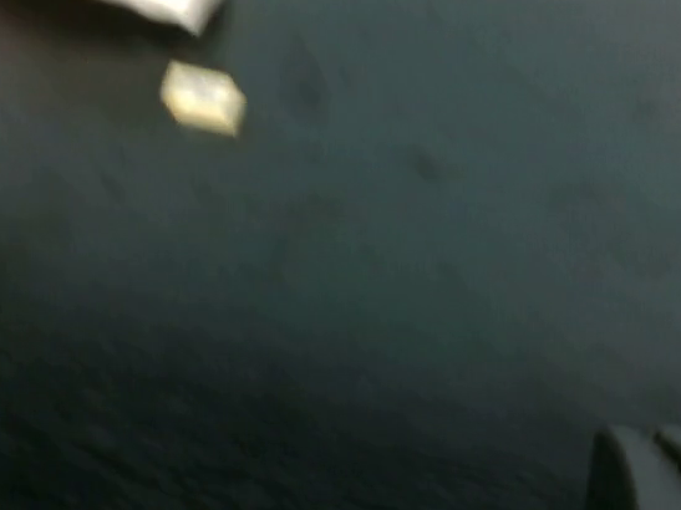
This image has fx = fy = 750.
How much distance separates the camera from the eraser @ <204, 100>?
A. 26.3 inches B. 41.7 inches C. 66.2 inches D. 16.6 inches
D. 16.6 inches
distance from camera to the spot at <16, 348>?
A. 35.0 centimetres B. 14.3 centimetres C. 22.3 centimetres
A. 35.0 centimetres
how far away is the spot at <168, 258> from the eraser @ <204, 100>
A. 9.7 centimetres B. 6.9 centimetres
A. 9.7 centimetres
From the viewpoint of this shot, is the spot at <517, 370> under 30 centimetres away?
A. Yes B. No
B. No
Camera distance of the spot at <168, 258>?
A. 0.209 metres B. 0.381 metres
B. 0.381 metres
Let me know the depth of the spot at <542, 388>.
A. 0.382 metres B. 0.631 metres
A. 0.382 metres
